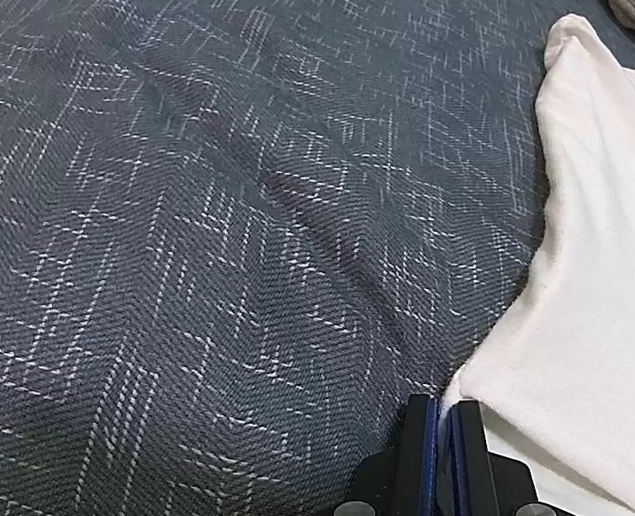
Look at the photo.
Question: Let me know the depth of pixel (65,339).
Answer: Roughly 9 centimeters from the viewpoint.

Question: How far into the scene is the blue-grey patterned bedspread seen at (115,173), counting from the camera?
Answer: It's about 11 centimeters away.

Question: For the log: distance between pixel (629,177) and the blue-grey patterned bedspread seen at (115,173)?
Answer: Roughly 19 centimeters.

